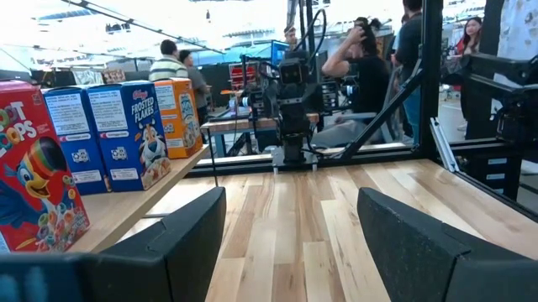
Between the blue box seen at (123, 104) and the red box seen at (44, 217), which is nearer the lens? The red box.
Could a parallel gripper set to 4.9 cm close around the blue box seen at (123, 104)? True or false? False.
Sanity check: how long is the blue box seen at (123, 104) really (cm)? 11.9 cm.
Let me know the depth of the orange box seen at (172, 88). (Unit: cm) 37.8 cm.
